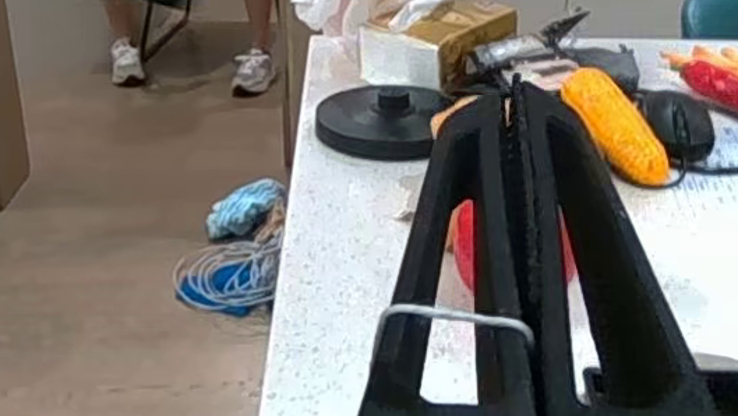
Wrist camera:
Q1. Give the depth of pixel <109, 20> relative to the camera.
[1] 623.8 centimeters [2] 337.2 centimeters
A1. 2

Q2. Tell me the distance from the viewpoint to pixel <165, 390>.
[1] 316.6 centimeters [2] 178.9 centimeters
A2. 2

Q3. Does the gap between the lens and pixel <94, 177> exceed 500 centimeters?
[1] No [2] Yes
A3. 1

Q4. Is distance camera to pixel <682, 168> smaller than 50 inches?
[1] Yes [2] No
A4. 1

